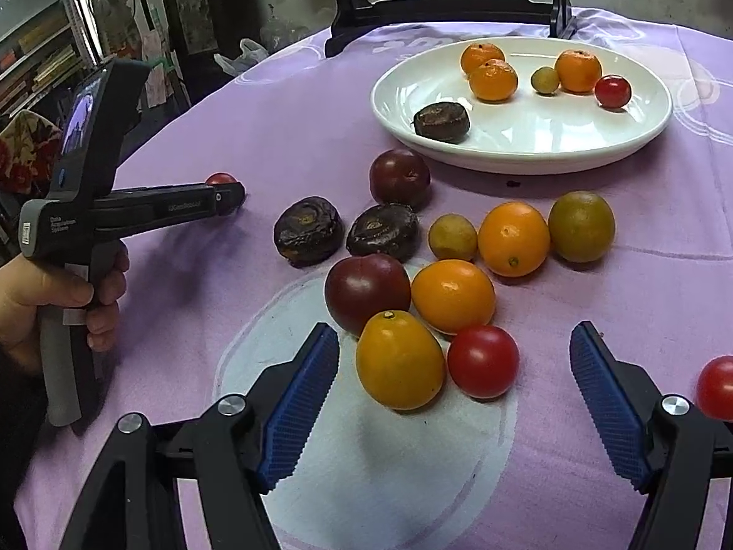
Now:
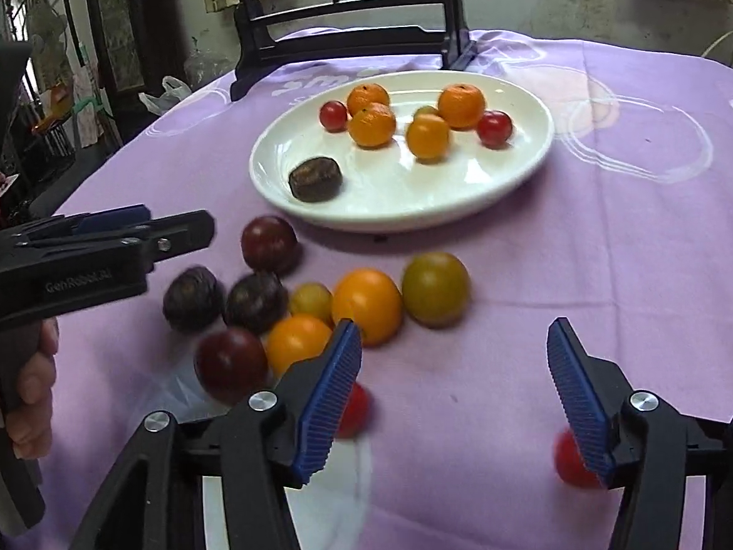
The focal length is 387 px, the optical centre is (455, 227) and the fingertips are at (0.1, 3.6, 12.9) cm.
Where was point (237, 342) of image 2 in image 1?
[381, 266]
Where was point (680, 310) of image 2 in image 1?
out of view
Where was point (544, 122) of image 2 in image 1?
[660, 91]
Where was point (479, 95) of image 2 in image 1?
[596, 61]
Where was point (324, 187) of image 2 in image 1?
[453, 130]
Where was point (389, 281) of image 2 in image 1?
[540, 216]
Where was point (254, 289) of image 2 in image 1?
[389, 218]
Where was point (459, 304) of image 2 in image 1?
[607, 244]
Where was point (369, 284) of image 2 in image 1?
[521, 216]
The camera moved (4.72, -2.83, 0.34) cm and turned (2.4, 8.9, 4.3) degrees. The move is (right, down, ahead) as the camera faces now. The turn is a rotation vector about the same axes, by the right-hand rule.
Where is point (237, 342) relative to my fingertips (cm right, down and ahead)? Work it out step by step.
Match in image 1: (381, 266)
Lens distortion: too large to triangulate
Estimated depth ≈ 16.2 cm
Right of the camera ≈ -10.7 cm
Down from the camera ≈ 5.6 cm
From the fingertips = (right, down, depth) - fingertips = (-10.7, 5.6, 16.2) - (0.1, 3.6, 12.9) = (-10.8, 2.0, 3.3) cm
Is that point where the fingertips would close? no
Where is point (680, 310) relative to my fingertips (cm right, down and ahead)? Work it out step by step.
Match in image 1: out of view, so can't triangulate
Estimated depth ≈ 19.1 cm
Right of the camera ≈ 12.9 cm
Down from the camera ≈ 4.7 cm
From the fingertips = (right, down, depth) - fingertips = (12.9, 4.7, 19.1) - (0.1, 3.6, 12.9) = (12.8, 1.1, 6.2) cm
Is that point where the fingertips would close? no
